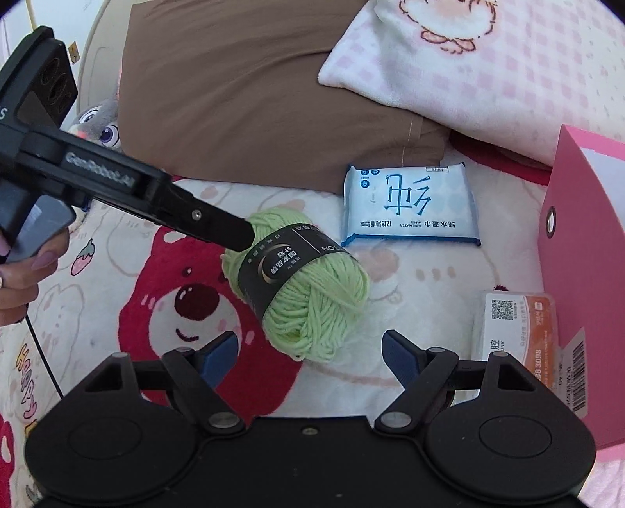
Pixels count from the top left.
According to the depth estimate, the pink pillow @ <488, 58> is 6.7 inches from the camera.
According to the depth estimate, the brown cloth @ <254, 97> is 11.8 inches from the camera.
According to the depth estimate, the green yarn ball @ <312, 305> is 6.3 inches from the camera.
